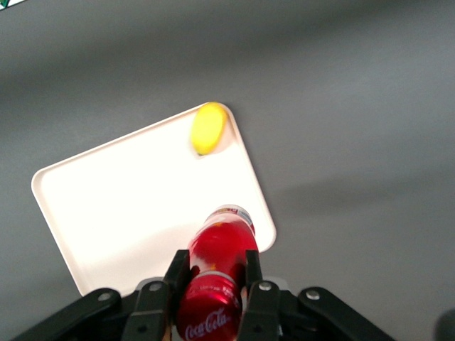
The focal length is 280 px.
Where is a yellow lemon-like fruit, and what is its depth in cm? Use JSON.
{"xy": [210, 118], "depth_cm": 40.4}
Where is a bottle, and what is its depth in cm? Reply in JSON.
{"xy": [209, 312], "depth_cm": 11.3}
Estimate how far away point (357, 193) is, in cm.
45.2
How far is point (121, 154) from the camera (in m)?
0.466
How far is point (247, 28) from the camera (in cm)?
42.7
